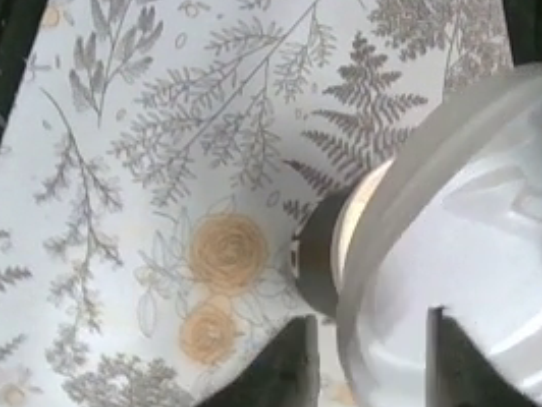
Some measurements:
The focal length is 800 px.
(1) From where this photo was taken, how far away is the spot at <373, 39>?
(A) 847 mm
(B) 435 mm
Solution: (B) 435 mm
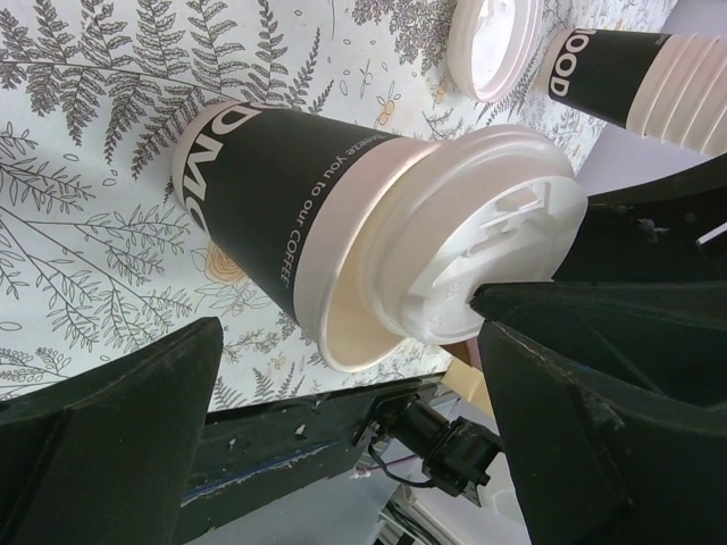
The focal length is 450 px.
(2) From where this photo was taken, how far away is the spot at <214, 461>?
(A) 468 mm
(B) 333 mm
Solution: (B) 333 mm
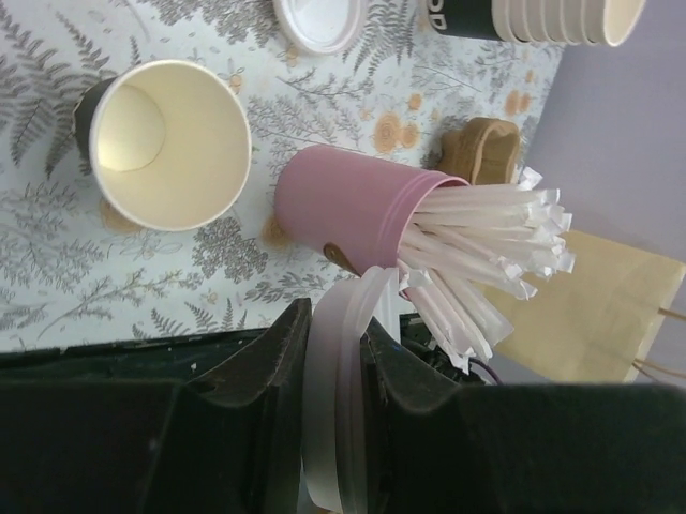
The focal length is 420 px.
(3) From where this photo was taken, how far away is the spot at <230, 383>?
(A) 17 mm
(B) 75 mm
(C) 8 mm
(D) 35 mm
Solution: (B) 75 mm
